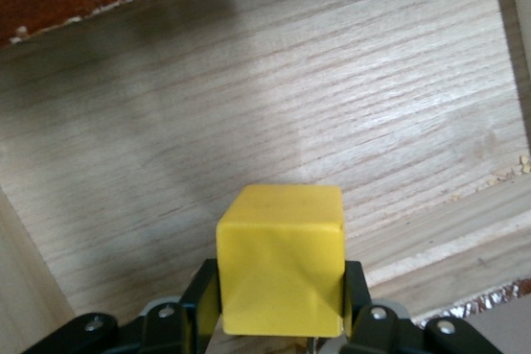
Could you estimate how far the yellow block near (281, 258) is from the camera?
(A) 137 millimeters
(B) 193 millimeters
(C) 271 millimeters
(A) 137 millimeters
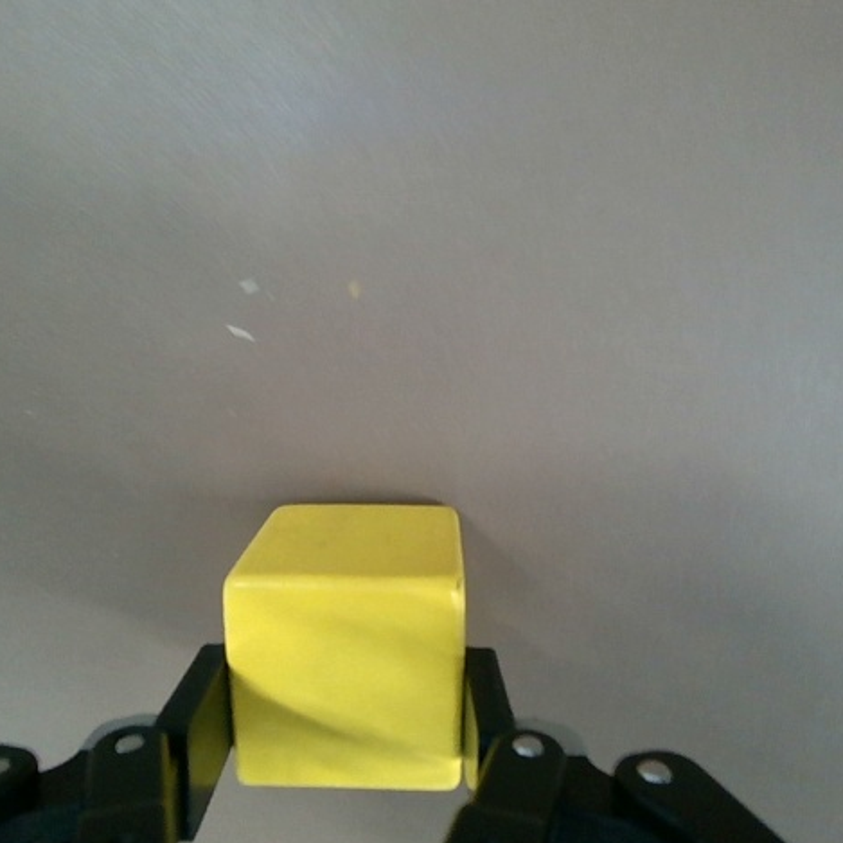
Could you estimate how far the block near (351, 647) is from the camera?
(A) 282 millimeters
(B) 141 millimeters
(B) 141 millimeters
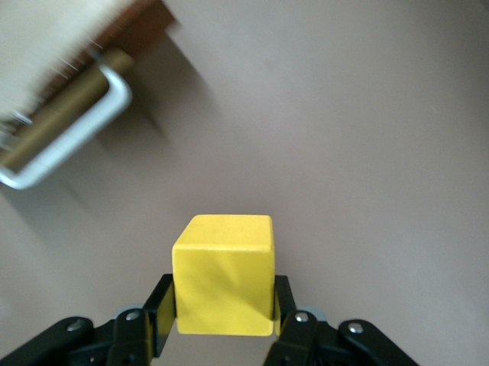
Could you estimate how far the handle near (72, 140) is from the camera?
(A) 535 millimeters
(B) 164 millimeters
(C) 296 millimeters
(C) 296 millimeters
